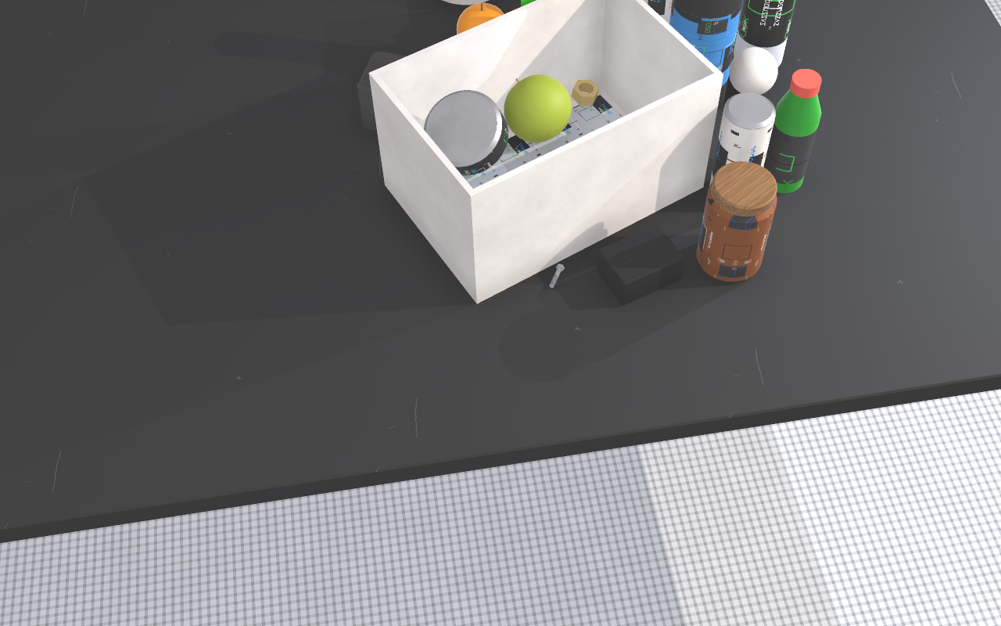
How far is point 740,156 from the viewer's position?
1241 mm

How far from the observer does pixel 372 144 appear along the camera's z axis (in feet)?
4.539

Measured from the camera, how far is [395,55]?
1.461m

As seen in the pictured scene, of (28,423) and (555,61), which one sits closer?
(28,423)

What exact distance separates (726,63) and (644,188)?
199 mm

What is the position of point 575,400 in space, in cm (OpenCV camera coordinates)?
(7.5, 8.6, 117.3)

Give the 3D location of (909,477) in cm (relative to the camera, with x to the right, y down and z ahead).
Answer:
(64.2, 25.8, 185.5)

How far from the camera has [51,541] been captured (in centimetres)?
181.7

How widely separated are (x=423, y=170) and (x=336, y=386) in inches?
9.23

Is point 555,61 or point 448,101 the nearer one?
point 448,101

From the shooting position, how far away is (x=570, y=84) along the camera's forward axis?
139.2cm

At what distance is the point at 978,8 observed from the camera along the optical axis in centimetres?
150.5

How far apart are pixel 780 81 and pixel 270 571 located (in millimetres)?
1019

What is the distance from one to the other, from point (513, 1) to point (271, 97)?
340 mm

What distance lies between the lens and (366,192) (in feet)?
4.396

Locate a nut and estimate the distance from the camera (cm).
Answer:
(586,88), 131.2 cm

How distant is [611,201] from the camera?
1250mm

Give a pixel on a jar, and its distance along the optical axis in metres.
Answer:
(737, 221), 1.172 metres

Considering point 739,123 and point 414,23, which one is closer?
point 739,123
